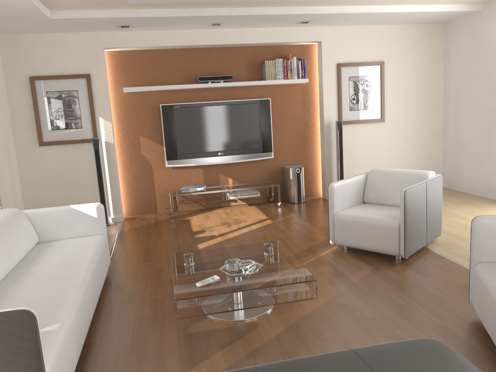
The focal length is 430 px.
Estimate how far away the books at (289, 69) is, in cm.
625.7
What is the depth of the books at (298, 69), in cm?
629.6
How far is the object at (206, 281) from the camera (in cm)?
278.3
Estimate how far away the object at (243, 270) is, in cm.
301.5
